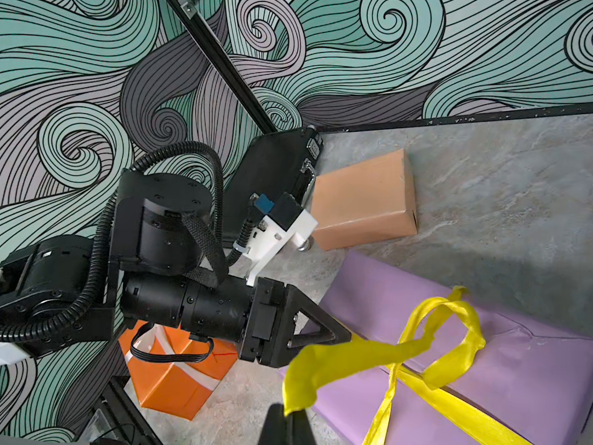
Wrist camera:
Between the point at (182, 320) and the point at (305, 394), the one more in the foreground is the point at (305, 394).
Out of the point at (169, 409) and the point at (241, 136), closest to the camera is the point at (169, 409).
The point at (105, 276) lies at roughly 0.240 meters from the camera.
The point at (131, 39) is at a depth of 0.678 meters.
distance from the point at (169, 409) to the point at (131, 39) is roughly 0.684 meters
